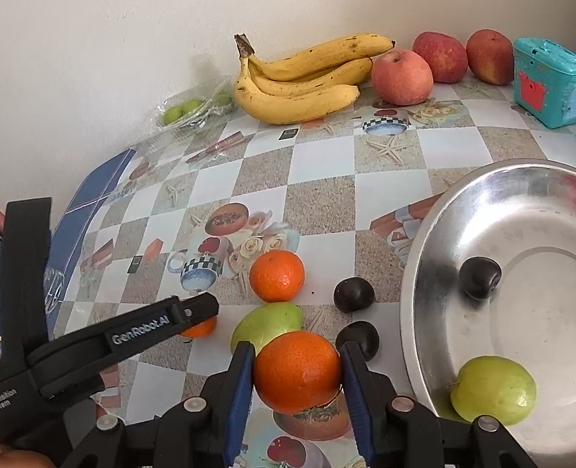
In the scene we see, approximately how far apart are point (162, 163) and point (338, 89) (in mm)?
305

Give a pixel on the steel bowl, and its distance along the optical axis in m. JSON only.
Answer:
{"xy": [536, 175], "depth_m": 0.165}

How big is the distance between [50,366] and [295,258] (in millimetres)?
167

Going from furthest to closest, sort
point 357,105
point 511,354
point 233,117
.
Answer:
1. point 233,117
2. point 357,105
3. point 511,354

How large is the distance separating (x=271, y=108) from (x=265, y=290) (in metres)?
0.25

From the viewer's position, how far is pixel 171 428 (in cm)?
6.1

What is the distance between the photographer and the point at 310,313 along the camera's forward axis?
0.21 m

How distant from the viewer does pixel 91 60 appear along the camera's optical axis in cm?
43.3

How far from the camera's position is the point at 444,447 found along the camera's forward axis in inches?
2.16

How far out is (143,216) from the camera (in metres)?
0.37

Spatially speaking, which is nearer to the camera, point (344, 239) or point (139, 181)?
point (344, 239)

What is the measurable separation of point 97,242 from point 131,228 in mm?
91

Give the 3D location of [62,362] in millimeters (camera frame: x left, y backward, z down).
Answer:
(86, -78, 44)

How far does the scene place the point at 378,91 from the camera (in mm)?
304

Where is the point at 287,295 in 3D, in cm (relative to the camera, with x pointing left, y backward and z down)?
(0.0, -20.0, 4.3)

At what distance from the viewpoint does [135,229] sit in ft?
1.20

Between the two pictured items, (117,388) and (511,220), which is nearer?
(511,220)

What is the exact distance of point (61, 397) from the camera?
0.258 feet
